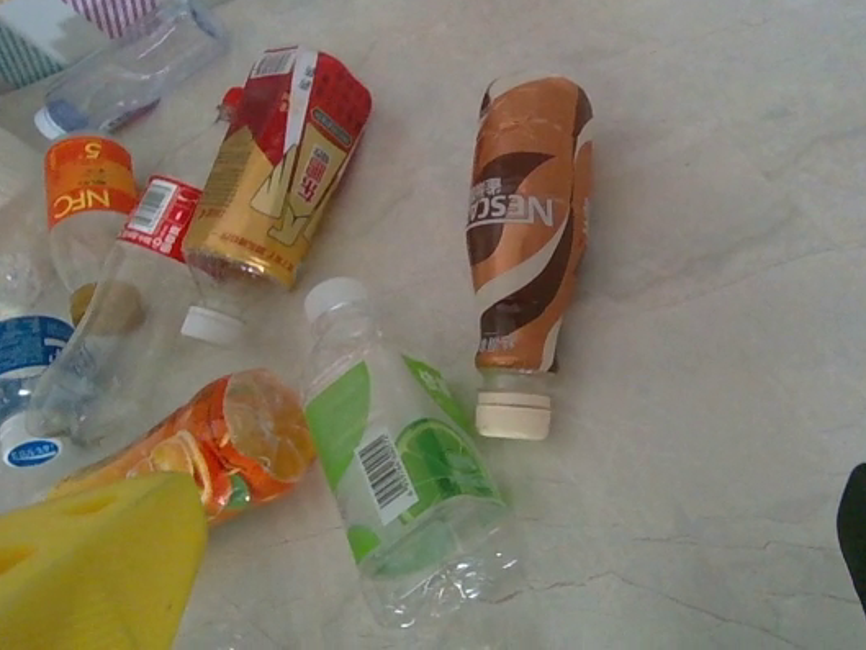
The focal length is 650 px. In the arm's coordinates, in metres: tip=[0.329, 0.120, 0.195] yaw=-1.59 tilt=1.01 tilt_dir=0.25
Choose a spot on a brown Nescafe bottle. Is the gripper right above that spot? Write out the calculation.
Brown Nescafe bottle: pixel (527, 233)
Spot straight below the gripper: (713, 564)
Error right in the image: about -0.051 m
Error up in the image: about 0.128 m
Image right, in the arm's axes = (cos(yaw), sin(yaw)) = (cos(-1.59), sin(-1.59)) = (-0.019, -1.000)
Image up, in the arm's axes = (-sin(yaw), cos(yaw)) = (1.000, -0.019)
Move = error right * image right + error up * image up = -0.051 * (-0.019, -1.000) + 0.128 * (1.000, -0.019) = (0.129, 0.049) m
Target = tip + move = (0.329, 0.120) + (0.129, 0.049) = (0.458, 0.169) m
Distance to move = sqrt(0.129^2 + 0.049^2) = 0.138 m
Lined up (within 0.02 m)? 0.138 >= 0.02, so no
